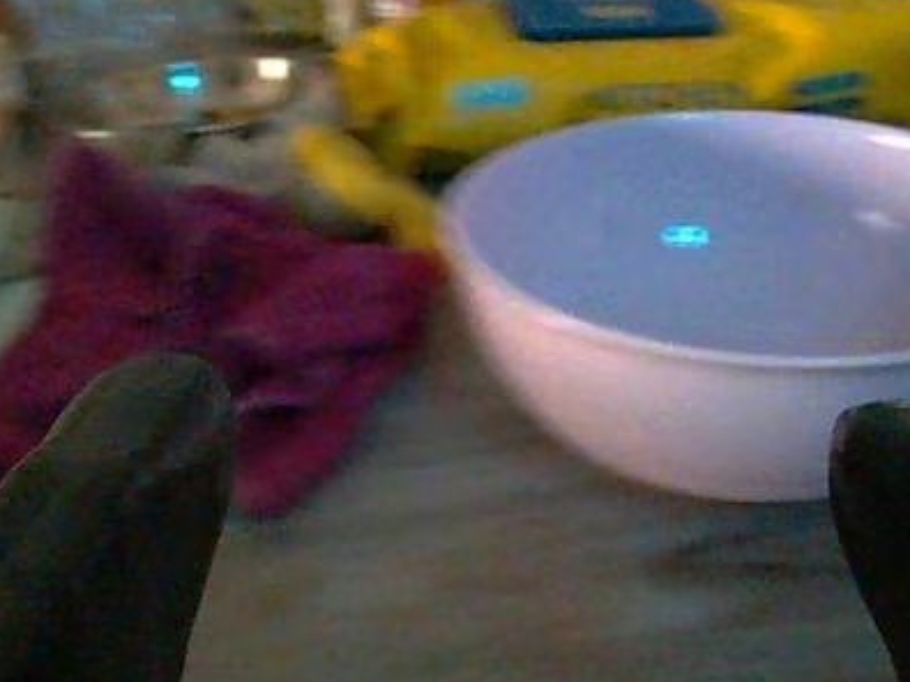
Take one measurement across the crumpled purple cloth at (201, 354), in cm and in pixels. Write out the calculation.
Physical size: about 9.3 cm
Endpoints: (40, 306), (371, 406)
Size in pixels = sqrt((371 - 40)^2 + (406 - 306)^2) = 346 px
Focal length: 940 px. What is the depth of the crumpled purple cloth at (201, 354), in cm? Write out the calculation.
Depth = focal length * physical size / size in pixels = 940 * 9.3 / 346 = 25.3 cm
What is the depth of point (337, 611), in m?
0.193
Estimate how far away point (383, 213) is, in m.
0.281
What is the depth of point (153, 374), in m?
0.090
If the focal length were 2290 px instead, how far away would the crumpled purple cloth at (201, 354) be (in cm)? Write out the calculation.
Depth = focal length * physical size / size in pixels = 2290 * 9.3 / 346 = 61.6 cm
